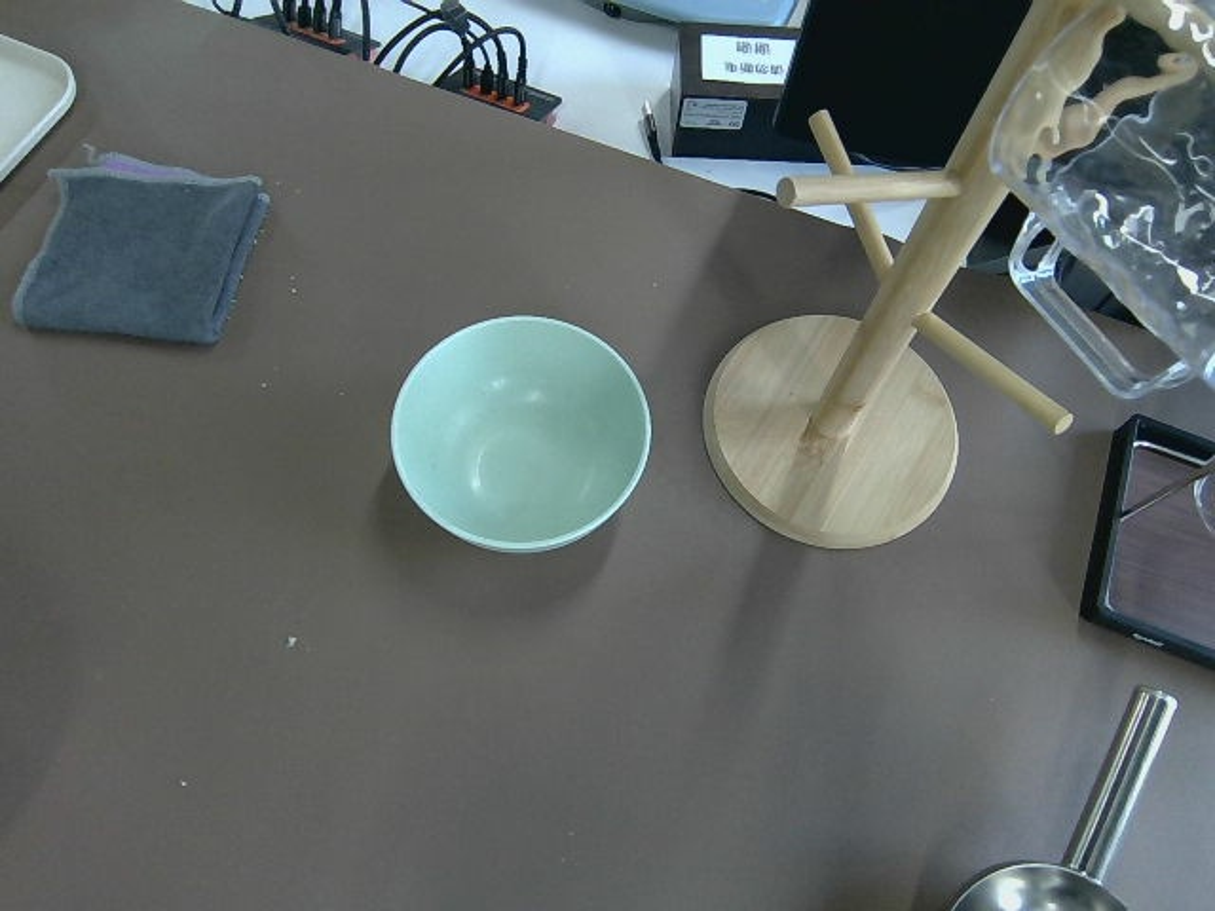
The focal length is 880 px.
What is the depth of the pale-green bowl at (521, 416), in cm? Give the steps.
True size ≈ 13.4 cm
Opposite edges: (392, 433), (650, 433)
Size in pixels = 650 − 392 = 258 px
Distance from the camera = focal length × true size / size in pixels = 880 × 13.4 / 258 = 45.7 cm
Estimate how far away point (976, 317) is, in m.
0.56
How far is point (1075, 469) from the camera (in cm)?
52.4
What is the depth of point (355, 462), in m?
0.51
